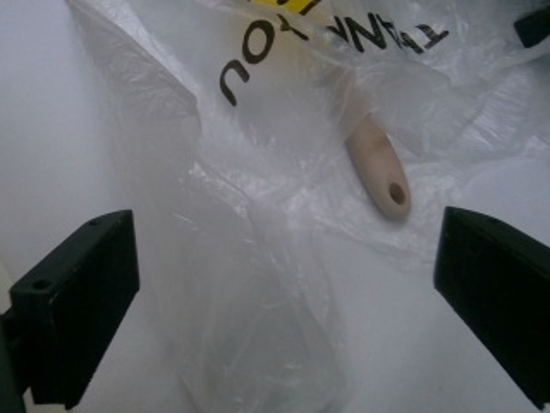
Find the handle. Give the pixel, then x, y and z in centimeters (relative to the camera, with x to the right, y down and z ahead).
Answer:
(380, 169), at (6.0, -2.1, 21.8)

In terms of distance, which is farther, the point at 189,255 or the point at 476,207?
the point at 476,207

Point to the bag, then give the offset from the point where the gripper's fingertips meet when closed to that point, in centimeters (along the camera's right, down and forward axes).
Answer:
[157, 104], offset (-8.0, -7.6, 13.0)

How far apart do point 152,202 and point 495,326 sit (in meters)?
0.17

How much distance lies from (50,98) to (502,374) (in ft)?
0.98

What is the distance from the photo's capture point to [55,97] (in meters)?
0.24

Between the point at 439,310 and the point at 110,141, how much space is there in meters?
0.20

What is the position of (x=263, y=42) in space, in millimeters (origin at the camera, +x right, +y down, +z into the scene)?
(-9, -125, 284)

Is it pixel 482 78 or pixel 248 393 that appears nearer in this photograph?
pixel 248 393

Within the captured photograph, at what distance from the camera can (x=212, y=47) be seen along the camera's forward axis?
28.0 cm

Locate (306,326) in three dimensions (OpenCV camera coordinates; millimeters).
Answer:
(14, 53, 168)

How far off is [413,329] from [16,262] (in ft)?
0.62

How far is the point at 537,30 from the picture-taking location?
0.29 m

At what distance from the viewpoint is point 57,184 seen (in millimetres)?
203

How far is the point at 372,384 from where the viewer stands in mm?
156

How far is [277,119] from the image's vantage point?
24.4cm

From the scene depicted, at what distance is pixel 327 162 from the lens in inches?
8.83

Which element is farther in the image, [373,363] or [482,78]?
[482,78]

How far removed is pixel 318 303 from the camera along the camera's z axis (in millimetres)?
174
